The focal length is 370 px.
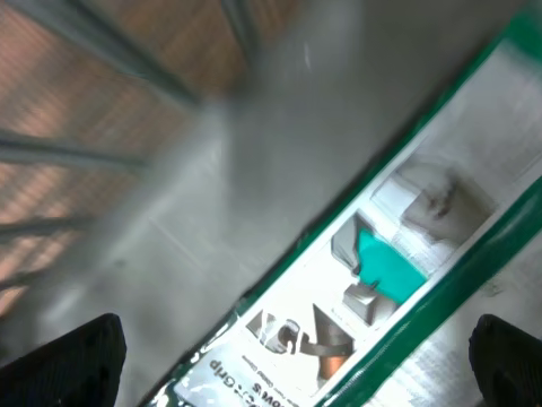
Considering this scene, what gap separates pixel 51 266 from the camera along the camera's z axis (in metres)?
0.182

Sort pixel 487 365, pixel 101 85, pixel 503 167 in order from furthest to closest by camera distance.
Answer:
pixel 503 167, pixel 101 85, pixel 487 365

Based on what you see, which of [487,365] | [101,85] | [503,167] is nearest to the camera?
[487,365]

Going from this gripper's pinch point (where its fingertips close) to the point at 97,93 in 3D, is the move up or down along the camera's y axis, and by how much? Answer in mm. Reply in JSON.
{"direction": "up", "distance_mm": 65}

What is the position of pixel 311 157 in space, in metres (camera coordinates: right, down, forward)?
(0.021, -0.024, 0.191)

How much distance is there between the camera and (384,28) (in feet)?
0.609

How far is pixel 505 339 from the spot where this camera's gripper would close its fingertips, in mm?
49

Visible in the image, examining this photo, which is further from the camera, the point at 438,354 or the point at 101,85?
the point at 438,354

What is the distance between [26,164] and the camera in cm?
10.9

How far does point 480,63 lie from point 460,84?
14 millimetres

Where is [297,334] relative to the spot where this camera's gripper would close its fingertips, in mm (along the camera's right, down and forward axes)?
(8, 34, 95)

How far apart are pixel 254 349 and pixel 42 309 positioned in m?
0.111

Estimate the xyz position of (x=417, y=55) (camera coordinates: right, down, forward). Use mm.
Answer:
(76, -77, 186)

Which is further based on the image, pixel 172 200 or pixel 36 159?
pixel 172 200

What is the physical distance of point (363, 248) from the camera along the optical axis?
186mm

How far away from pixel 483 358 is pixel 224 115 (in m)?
0.152

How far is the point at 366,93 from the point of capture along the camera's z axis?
7.40 inches

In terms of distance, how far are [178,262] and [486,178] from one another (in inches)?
6.49

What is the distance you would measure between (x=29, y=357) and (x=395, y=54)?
0.191 meters

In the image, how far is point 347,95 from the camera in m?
0.188

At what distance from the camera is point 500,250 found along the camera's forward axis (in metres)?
0.181

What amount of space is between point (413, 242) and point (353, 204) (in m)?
0.036

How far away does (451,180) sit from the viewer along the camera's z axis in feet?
0.594

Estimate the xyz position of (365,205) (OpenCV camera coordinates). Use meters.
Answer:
(0.049, 0.001, 0.186)

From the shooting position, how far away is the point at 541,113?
0.577ft

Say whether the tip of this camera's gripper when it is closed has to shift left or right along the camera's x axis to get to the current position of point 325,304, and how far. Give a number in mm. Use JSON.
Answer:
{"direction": "right", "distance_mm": 23}
